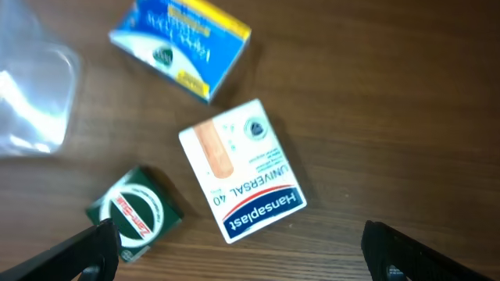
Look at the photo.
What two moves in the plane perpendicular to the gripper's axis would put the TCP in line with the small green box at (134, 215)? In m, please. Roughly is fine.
0.10 to the left and 0.09 down
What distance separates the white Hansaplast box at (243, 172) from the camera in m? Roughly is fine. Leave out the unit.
0.23
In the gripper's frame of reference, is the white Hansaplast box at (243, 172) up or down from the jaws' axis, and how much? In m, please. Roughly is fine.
0.05 down
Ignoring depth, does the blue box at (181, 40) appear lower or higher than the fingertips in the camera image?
Higher
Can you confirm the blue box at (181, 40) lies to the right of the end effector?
No
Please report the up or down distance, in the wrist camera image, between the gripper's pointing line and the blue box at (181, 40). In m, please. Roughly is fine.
0.06 up
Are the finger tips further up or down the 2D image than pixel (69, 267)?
Up
